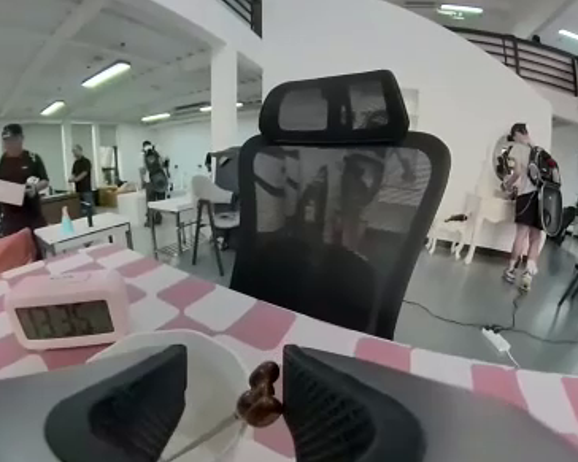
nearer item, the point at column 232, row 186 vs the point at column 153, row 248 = The point at column 232, row 186
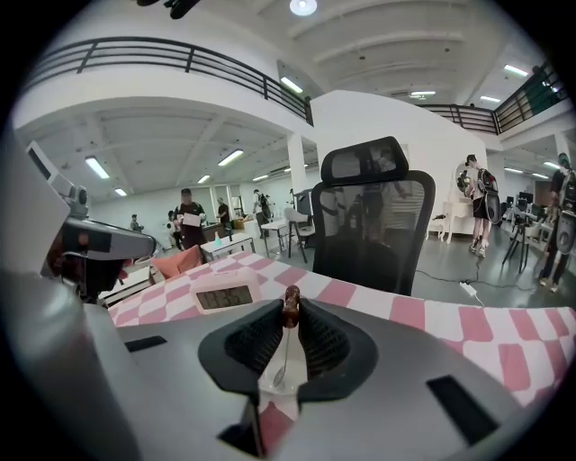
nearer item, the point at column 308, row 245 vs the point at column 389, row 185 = The point at column 389, row 185
